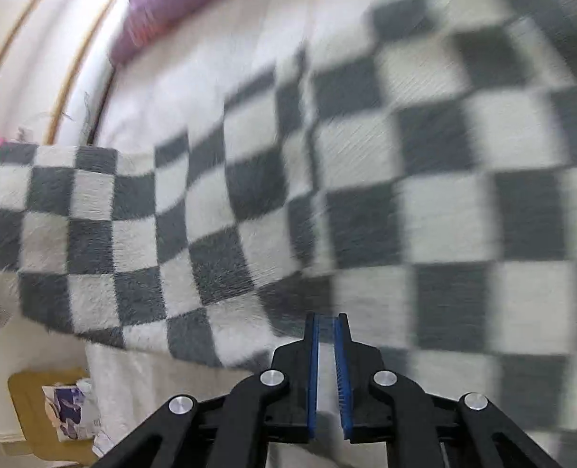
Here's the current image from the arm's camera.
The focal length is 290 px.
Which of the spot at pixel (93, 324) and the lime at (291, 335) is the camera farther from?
I don't see the lime anywhere in the frame.
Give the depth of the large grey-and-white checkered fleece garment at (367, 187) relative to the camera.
17.7 centimeters
